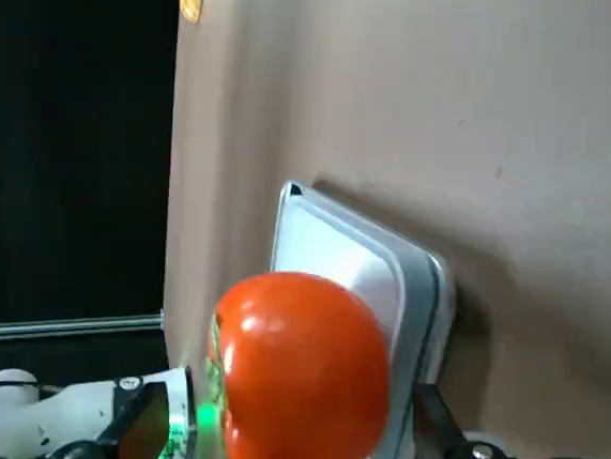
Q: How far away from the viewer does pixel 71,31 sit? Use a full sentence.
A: The camera's distance to pixel 71,31 comes out to 108.2 centimetres.
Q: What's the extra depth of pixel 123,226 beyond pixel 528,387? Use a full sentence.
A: How much farther pixel 123,226 is than pixel 528,387 from the camera: 114.2 centimetres.
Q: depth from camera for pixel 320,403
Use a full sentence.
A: The estimated depth of pixel 320,403 from the camera is 13.2 centimetres.
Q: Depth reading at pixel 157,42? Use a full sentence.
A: The range from the camera to pixel 157,42 is 115.2 centimetres.
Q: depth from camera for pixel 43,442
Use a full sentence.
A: From the lens, pixel 43,442 is about 72.9 centimetres away.
